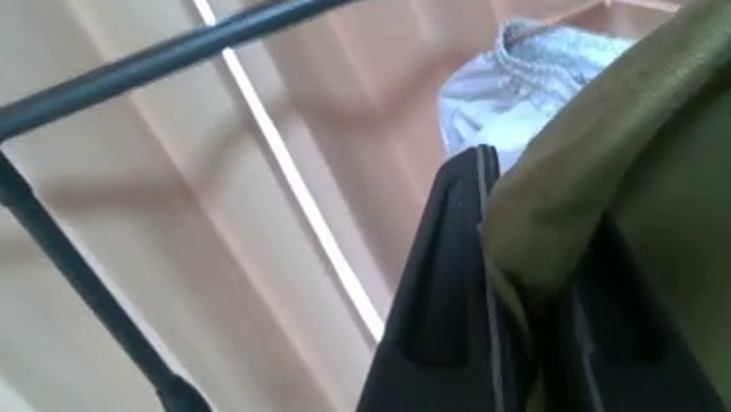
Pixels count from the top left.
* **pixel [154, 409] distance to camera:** 35.4 inches
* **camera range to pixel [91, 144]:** 27.1 inches
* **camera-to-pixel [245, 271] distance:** 32.8 inches
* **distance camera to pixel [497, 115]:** 23.3 inches
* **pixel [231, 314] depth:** 32.9 inches
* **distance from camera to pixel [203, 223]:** 31.0 inches
